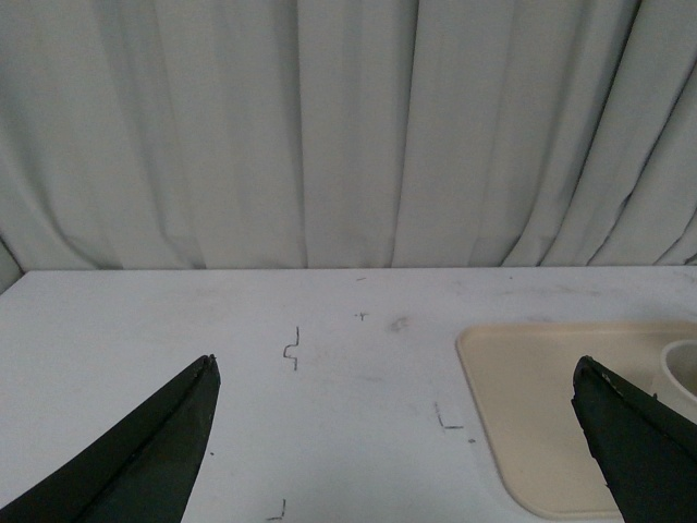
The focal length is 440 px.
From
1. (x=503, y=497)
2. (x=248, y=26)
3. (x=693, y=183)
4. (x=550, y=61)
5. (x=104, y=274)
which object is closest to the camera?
(x=503, y=497)

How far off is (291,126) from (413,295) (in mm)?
256

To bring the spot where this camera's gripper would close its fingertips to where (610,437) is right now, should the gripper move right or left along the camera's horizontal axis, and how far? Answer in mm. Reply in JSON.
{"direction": "right", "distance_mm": 44}

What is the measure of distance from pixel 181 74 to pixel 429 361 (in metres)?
0.391

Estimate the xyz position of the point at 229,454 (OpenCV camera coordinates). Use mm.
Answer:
(-100, 157, 364)

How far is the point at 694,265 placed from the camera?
63.7cm

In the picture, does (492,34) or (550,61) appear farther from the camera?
(550,61)

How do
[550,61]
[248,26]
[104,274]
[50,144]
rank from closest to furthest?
[248,26] < [550,61] < [50,144] < [104,274]

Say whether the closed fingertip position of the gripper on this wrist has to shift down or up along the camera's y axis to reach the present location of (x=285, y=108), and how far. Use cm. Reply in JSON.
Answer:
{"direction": "up", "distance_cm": 19.4}

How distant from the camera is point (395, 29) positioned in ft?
1.389

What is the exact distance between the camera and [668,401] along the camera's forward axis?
0.320 m

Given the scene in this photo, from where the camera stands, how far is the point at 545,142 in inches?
20.09

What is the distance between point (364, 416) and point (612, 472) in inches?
12.96

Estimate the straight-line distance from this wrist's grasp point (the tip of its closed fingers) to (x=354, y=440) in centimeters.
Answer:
30.5

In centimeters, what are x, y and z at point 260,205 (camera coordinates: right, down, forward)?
(-10.8, -7.7, 53.6)

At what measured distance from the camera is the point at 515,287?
0.586 metres

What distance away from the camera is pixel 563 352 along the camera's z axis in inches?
18.68

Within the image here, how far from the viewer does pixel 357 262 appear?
0.605 metres

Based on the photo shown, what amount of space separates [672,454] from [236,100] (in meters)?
0.471

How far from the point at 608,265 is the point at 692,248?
0.370 feet

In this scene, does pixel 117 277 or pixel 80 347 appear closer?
pixel 80 347

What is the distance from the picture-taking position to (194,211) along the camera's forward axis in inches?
21.11

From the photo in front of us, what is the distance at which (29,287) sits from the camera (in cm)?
58.4

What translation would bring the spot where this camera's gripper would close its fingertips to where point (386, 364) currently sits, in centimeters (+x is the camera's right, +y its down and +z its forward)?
(3.1, 8.1, 35.7)

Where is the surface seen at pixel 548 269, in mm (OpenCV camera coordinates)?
(289, 3, 626)

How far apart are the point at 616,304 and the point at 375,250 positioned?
1.045ft

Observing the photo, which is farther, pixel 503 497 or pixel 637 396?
pixel 503 497
